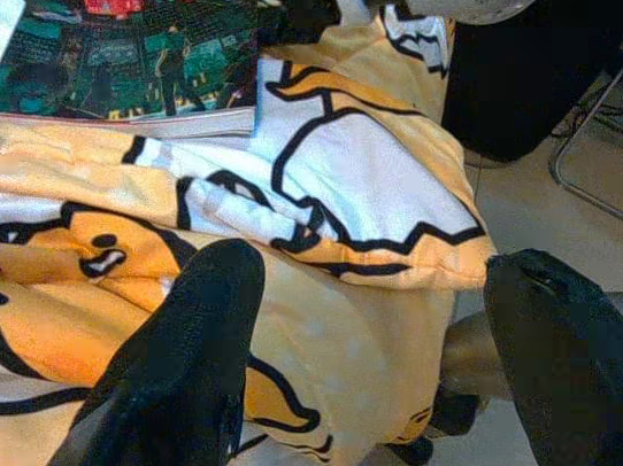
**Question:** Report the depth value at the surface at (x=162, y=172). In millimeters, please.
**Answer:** 216 mm

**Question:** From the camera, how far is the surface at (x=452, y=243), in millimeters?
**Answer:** 248 mm

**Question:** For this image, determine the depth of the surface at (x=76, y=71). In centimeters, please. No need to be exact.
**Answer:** 26 cm

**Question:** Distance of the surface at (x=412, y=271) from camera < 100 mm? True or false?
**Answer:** False

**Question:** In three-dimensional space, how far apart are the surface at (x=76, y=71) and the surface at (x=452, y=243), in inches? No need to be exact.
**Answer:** 9 in

